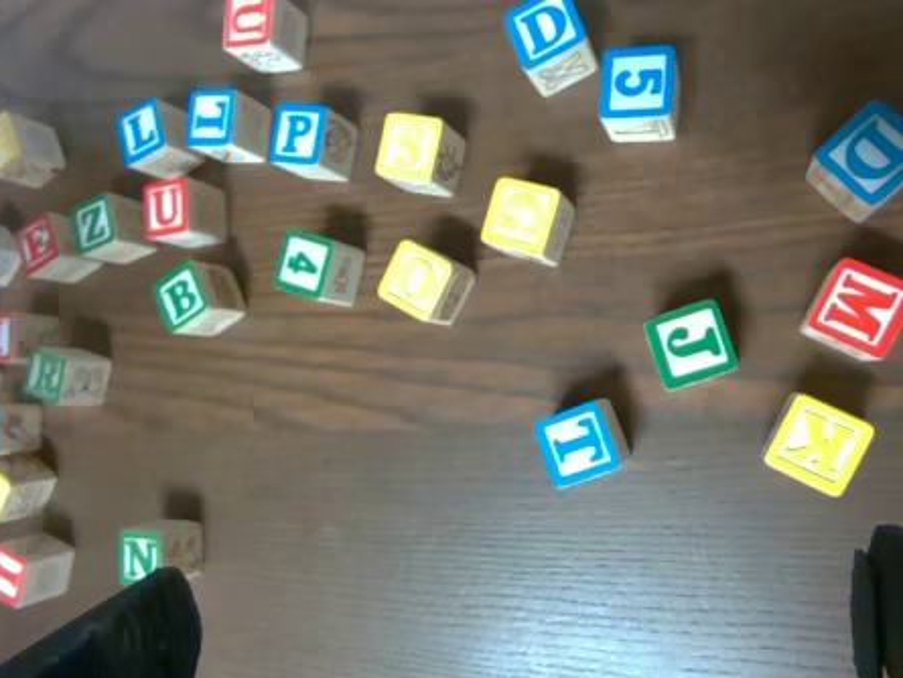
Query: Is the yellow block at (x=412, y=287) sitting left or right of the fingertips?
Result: The answer is left.
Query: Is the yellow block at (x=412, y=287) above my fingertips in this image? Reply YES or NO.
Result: YES.
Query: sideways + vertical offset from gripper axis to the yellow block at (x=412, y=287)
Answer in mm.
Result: Shift 45mm to the left and 24mm down.
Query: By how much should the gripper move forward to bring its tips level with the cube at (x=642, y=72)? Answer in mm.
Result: Still 227mm.
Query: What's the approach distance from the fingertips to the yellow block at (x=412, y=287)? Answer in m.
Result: 0.220m.
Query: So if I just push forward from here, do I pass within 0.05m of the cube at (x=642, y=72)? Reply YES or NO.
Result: NO
